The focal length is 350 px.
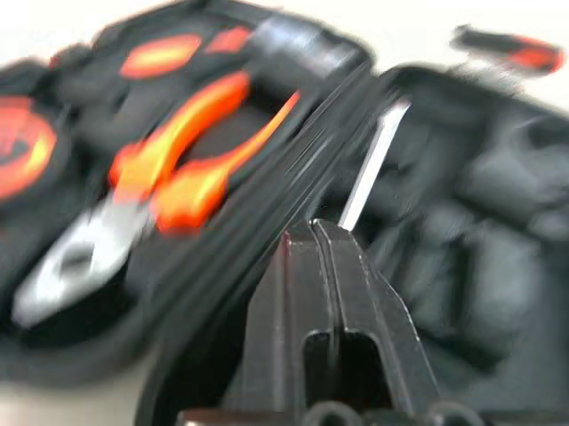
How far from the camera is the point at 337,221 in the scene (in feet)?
0.398

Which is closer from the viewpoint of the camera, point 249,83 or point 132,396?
point 132,396

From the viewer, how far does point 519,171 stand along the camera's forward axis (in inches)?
5.25

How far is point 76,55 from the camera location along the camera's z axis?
6.14 inches

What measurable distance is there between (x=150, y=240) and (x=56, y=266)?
27 mm

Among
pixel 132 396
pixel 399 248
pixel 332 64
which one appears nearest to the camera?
pixel 132 396

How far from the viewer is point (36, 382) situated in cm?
8.5

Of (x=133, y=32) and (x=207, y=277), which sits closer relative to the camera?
(x=207, y=277)

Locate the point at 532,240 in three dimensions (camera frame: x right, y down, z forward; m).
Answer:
(0.087, 0.009, 0.122)

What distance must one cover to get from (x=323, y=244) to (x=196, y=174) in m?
0.058

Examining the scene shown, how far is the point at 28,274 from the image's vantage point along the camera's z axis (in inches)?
3.87

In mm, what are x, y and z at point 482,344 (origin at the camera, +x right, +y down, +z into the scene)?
(58, 39, 101)

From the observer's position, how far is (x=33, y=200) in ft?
0.365

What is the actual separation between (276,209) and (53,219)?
7.0cm

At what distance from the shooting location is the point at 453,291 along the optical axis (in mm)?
110

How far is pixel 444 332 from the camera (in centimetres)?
10.3

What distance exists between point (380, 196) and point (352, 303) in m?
0.076

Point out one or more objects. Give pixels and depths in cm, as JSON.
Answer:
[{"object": "metal shaft", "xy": [373, 163], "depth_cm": 13.7}]
